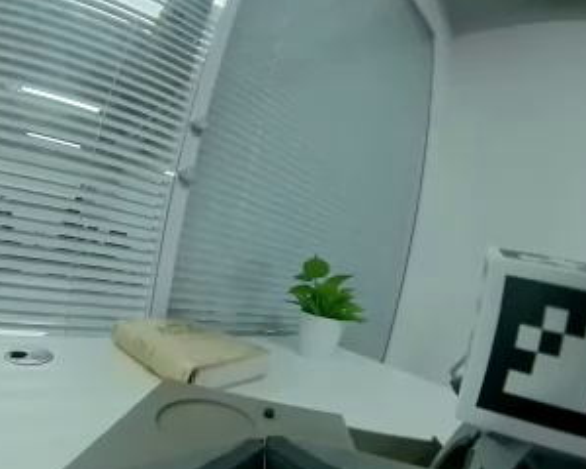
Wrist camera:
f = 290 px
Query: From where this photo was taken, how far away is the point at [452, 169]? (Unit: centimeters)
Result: 135.9 cm.
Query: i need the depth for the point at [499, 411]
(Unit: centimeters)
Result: 8.6 cm.
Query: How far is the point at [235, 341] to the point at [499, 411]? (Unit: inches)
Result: 16.4 in.
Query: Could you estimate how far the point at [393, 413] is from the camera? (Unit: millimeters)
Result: 377 mm.
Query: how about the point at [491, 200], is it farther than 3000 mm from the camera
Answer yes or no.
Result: No.
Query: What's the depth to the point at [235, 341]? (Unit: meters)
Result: 0.450 m.
